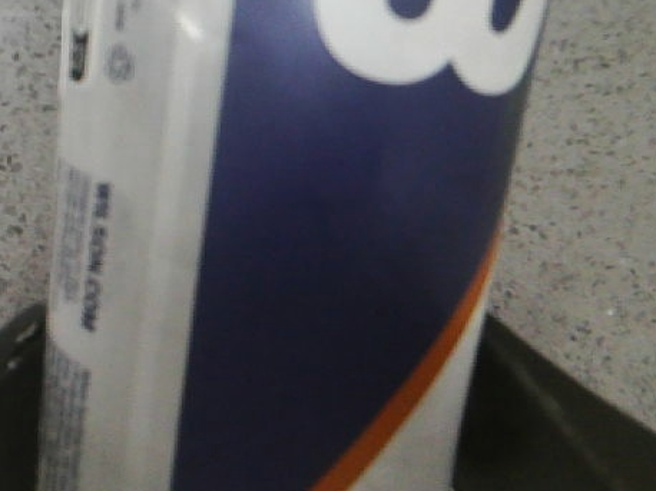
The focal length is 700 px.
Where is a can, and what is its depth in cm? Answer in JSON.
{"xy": [304, 19], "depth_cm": 7.2}
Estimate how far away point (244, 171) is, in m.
0.073
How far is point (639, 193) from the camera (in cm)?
21.6
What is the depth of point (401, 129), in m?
0.077
